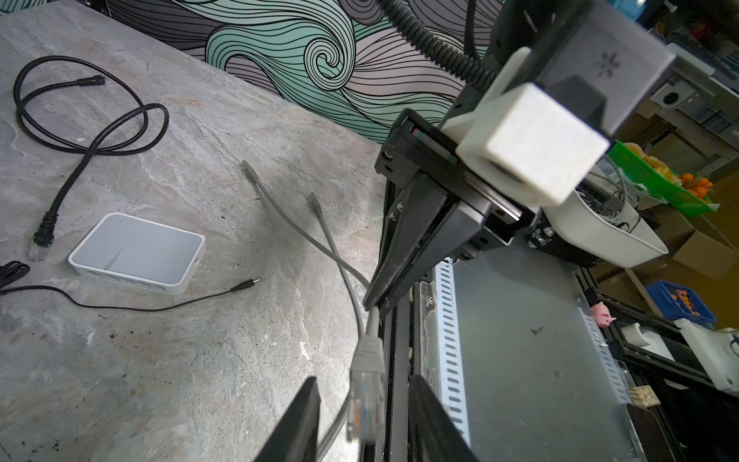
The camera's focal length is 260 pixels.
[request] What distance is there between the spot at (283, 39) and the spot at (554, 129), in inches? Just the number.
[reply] 26.9
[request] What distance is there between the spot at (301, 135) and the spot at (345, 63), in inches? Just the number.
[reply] 8.2
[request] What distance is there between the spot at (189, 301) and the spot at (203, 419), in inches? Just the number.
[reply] 4.6
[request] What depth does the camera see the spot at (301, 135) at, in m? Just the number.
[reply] 0.543
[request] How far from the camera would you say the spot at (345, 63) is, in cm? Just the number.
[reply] 60.0
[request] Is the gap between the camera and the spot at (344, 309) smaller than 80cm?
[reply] Yes.
